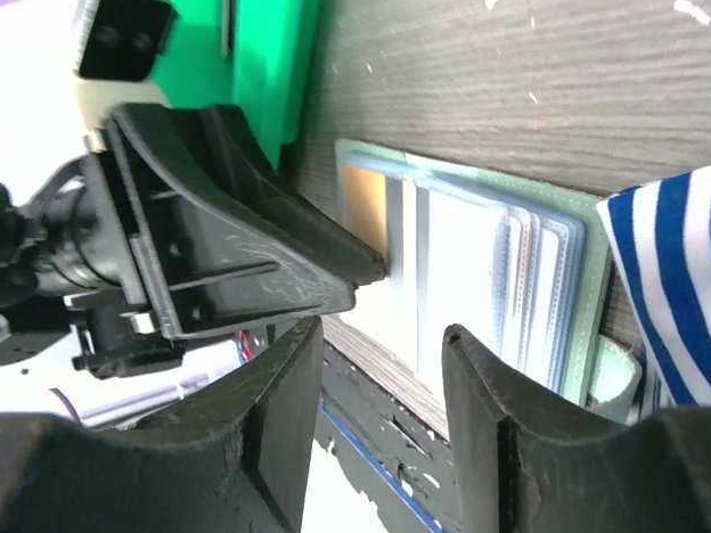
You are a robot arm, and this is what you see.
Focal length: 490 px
Estimate, in the real 3D scene, the distance from point (601,248) to point (350,418). A rough figure will do. Write numbers in words. -> Twenty-four centimetres.
What is the distance between the camera and point (612,162)? A rough figure will do. Write numbers in words. -> Thirteen centimetres.
Would you say point (488,129) or point (350,418) is farther from the camera? -> Point (350,418).
For my depth test, please say which of point (114,161) and point (601,248) is the farther object. -> Point (114,161).
In this picture, how far from the camera is point (483,363)? A rough figure will do. Write numbers in words. -> Ten centimetres.
I'm wondering how far point (483,363) is from point (612,162). A rough figure will do. Write numbers in words. -> Seven centimetres.
How much distance lies between point (488,129) and point (210,82), point to point? A rough figure will do. Write numbers in words. -> Twenty-three centimetres.
